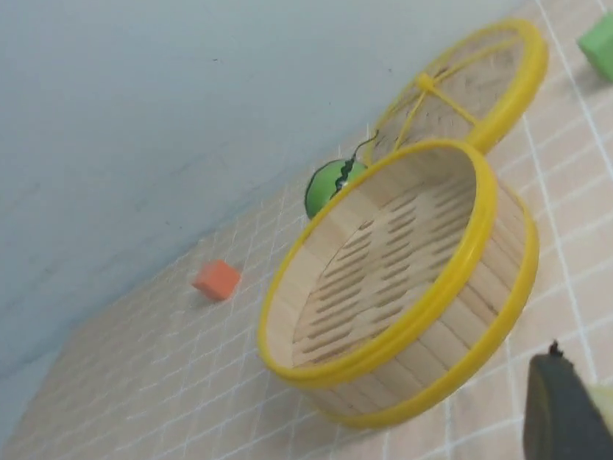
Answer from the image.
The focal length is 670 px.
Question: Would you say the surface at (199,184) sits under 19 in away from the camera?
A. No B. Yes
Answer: A

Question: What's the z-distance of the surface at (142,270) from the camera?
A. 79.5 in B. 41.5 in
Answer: B

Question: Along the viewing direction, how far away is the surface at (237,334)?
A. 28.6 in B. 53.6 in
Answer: A

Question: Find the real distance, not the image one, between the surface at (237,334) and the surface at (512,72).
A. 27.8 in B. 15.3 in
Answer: B

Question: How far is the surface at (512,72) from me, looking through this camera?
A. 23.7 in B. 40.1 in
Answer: A

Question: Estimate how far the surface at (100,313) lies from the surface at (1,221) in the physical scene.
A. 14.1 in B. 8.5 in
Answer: B

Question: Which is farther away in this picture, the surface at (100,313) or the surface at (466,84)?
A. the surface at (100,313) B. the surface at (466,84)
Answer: A

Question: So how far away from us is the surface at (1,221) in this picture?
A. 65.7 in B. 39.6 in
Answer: B

